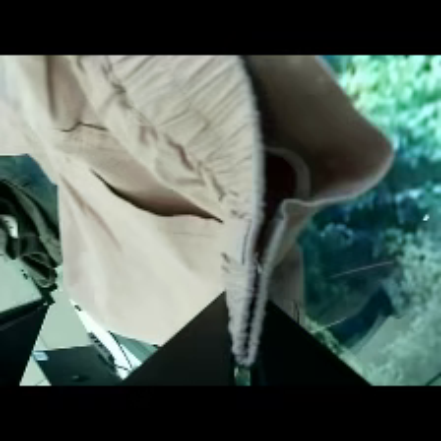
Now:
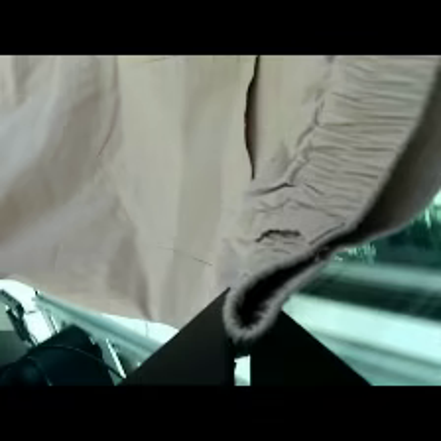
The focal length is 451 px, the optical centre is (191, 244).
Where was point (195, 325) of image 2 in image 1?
on the gripper
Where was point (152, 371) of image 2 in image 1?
on the gripper
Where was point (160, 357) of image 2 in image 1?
on the gripper
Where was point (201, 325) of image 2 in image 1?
on the gripper
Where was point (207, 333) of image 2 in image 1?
on the gripper
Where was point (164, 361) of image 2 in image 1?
on the gripper
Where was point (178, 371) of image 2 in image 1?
on the gripper
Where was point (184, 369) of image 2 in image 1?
on the gripper
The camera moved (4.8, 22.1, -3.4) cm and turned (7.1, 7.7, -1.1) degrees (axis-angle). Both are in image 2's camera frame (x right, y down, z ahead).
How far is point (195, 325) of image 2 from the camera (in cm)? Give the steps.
Match in image 1: it moves with the camera, so can't triangulate
Depth by eye ~ 13.0 cm
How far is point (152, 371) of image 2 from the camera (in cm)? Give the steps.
Match in image 1: it moves with the camera, so can't triangulate
Depth by eye ~ 10.4 cm
